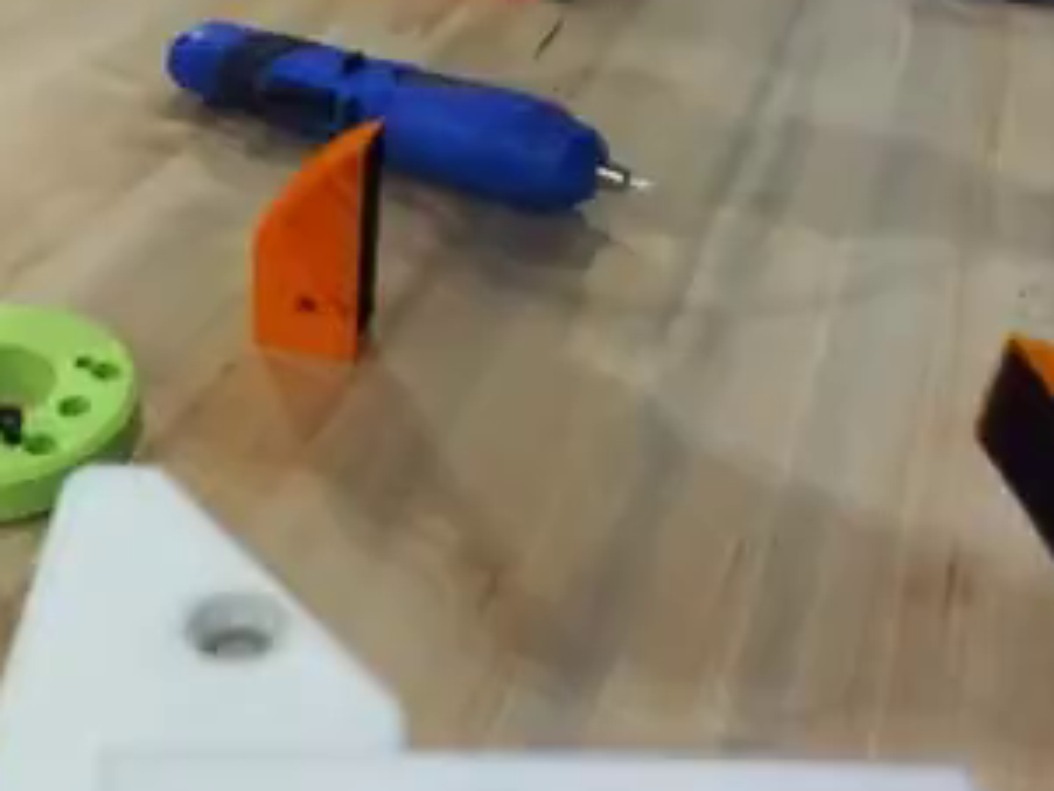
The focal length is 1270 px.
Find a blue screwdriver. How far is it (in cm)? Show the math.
Pixel: (477, 138)
Edges: (174, 47), (644, 188)
Size in pixels = √((644 - 174)² + (188 - 47)²) = 491 px
Actual size ≈ 22.1 cm
Distance = focal length × actual size / size in pixels = 1270 × 22.1 / 491 = 57.2 cm
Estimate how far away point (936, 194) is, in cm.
58.3
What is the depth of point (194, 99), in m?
0.605
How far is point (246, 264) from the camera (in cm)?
49.7
